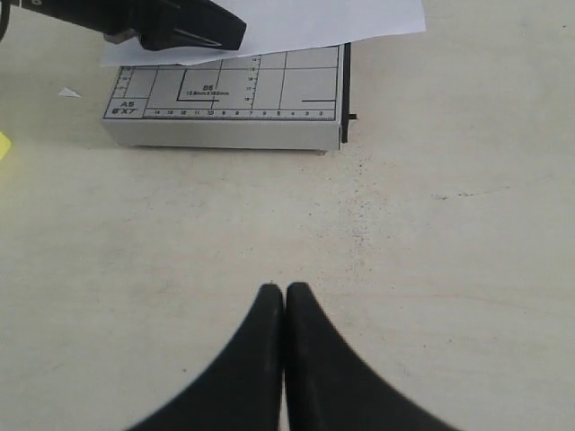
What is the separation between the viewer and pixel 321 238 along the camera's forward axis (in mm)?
303

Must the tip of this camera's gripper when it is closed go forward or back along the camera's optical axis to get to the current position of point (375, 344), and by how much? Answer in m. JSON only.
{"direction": "forward", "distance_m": 0.145}

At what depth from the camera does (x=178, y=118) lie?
1.058 ft

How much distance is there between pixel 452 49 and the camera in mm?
376

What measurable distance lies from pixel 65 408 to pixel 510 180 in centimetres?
32.2

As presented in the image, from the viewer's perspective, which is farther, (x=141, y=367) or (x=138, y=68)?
(x=138, y=68)

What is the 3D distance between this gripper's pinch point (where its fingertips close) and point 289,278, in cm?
17.3

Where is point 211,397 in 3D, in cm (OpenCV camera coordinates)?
(-1.1, 3.0, 6.8)

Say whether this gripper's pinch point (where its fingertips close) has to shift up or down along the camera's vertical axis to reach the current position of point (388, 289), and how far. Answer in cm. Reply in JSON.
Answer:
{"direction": "down", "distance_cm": 2.7}

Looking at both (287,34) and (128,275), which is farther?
(287,34)

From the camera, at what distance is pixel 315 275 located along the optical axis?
29.1 centimetres

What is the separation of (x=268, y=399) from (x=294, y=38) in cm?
32.2

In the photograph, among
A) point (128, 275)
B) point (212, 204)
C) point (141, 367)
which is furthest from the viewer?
point (212, 204)

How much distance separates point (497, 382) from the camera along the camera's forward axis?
0.248m

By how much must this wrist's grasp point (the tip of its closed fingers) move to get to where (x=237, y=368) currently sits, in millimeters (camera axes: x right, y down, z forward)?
(-8, -2, -44)

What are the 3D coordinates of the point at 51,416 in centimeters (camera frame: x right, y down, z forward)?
(-14.0, 13.1, 26.6)

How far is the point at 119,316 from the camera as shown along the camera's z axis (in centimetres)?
29.2

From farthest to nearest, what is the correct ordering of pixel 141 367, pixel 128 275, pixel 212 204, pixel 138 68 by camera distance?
1. pixel 138 68
2. pixel 212 204
3. pixel 128 275
4. pixel 141 367

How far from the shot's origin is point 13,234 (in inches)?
13.11

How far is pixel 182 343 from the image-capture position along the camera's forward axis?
27.8 cm

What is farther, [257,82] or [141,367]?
[257,82]

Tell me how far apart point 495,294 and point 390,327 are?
0.067 m

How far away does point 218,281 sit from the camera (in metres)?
0.296

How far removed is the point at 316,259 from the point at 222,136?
0.381 feet

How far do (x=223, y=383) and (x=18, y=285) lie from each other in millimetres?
299

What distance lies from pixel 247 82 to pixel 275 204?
0.310ft

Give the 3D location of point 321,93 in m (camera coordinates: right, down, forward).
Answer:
(0.025, -0.074, 0.318)
